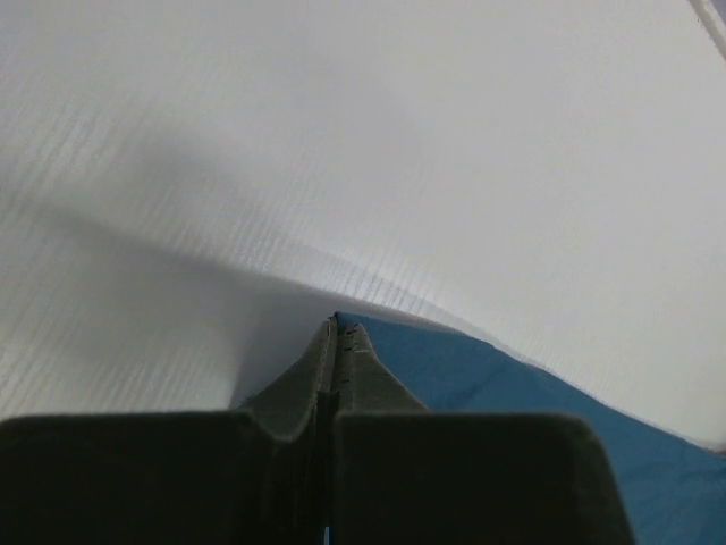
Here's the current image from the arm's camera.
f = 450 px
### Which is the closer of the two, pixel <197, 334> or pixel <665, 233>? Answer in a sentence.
In the comparison between pixel <197, 334> and pixel <665, 233>, the closer to the camera is pixel <197, 334>.

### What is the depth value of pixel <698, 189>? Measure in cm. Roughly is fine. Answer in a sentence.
Pixel <698, 189> lies at roughly 30cm from the camera.

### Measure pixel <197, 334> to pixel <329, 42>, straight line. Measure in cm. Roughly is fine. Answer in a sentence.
As the crow flies, pixel <197, 334> to pixel <329, 42> is 12cm.

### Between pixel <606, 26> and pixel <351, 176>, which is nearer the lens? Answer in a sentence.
Comparing pixel <351, 176> with pixel <606, 26>, the nearer to the camera is pixel <351, 176>.

